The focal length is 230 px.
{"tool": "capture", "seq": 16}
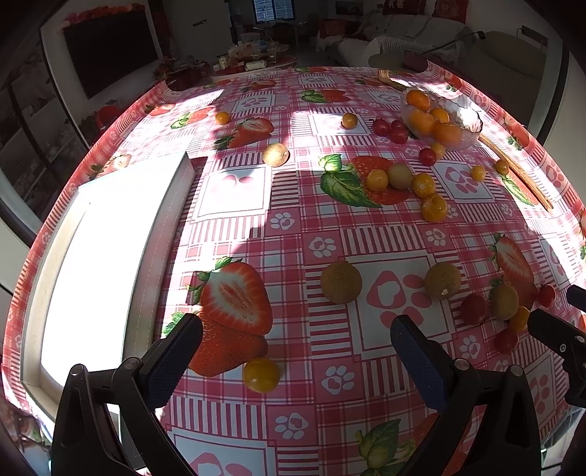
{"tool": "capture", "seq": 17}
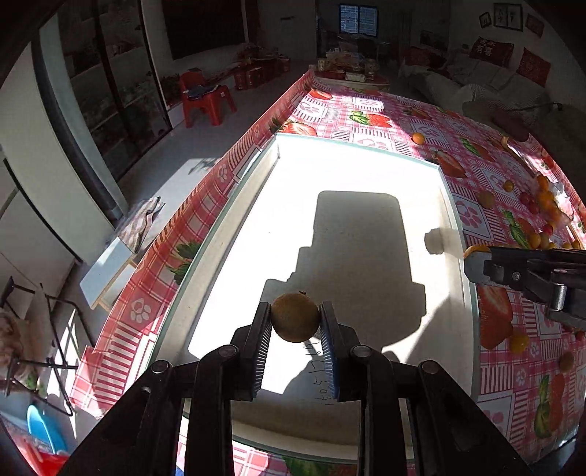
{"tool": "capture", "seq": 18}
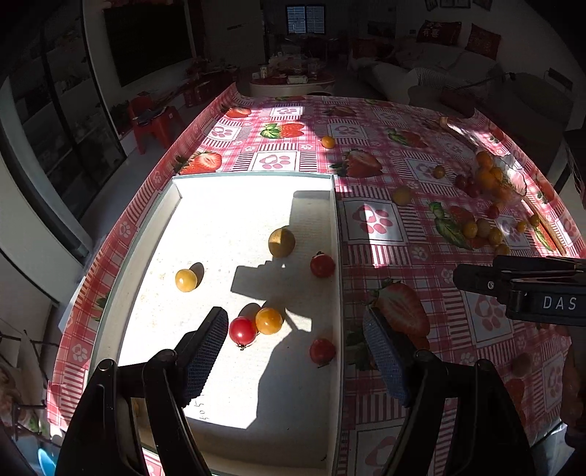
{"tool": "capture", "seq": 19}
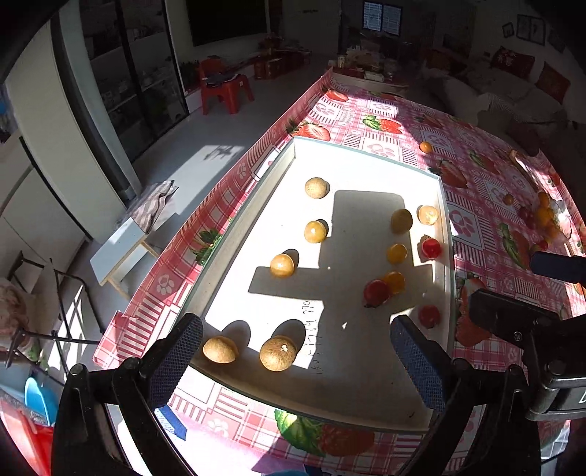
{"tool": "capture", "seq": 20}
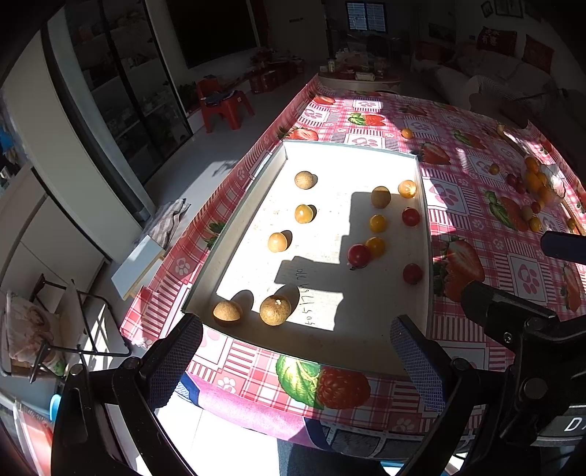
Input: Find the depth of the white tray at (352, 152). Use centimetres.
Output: 30.5 cm
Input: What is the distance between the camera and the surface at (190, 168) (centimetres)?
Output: 149.6 cm
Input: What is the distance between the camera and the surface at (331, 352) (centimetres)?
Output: 17.6 cm
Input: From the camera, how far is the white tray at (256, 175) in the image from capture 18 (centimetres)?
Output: 25.5 cm
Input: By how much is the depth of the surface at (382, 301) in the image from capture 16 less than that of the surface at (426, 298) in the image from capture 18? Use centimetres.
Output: 4.9 cm
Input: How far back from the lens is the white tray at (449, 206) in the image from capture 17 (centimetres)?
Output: 18.8 cm
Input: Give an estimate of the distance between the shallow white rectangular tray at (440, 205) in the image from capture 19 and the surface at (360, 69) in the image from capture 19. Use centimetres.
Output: 177.8 cm
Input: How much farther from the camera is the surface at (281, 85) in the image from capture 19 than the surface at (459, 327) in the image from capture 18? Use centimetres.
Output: 197.9 cm
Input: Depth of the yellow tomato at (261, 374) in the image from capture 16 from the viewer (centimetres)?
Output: 10.7 cm
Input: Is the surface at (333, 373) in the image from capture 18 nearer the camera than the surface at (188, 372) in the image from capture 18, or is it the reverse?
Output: the surface at (188, 372) in the image from capture 18
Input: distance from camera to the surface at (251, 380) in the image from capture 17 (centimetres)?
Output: 6.8 cm
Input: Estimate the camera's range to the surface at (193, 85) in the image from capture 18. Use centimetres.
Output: 224.6 cm
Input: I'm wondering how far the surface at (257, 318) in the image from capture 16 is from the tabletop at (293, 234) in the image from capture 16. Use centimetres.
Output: 6.9 cm
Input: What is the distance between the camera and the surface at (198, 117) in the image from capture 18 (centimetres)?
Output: 33.9 cm
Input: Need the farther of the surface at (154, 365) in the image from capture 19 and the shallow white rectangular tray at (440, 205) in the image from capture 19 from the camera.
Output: the shallow white rectangular tray at (440, 205) in the image from capture 19
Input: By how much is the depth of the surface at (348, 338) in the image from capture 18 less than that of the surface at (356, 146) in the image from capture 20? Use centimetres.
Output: 12.8 cm
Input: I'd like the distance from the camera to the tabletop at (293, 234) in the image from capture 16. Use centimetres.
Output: 17.3 cm
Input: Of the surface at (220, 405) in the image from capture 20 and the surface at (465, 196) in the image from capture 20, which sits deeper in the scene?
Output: the surface at (465, 196) in the image from capture 20
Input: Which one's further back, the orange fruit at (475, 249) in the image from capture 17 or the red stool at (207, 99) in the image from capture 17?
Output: the red stool
